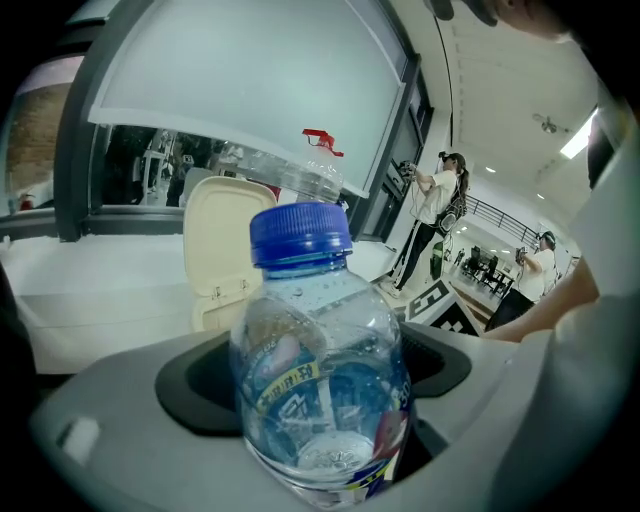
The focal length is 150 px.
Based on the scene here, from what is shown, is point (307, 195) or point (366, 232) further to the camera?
point (366, 232)

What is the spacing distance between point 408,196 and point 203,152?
2186 millimetres

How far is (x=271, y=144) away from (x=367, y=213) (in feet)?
3.094

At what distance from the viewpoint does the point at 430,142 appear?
60.70 inches

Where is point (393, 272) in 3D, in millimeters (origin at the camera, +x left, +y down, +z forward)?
(-1037, 261, 1988)

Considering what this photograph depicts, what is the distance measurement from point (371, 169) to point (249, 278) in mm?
1302

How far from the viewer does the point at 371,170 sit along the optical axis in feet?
3.846

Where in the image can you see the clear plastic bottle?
[320, 381]

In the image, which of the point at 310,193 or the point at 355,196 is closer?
the point at 310,193

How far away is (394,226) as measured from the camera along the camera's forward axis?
1936 millimetres

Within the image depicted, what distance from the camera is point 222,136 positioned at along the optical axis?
429 mm

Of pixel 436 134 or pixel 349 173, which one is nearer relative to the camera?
pixel 349 173

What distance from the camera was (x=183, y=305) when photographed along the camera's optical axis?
0.242 metres

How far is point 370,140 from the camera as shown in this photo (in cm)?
99.5

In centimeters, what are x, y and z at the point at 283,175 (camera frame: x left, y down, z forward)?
(14.2, -31.0, 54.7)

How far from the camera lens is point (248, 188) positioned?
0.257m

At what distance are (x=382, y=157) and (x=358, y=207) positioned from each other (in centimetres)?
49.6

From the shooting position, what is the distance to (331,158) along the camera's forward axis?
0.530m
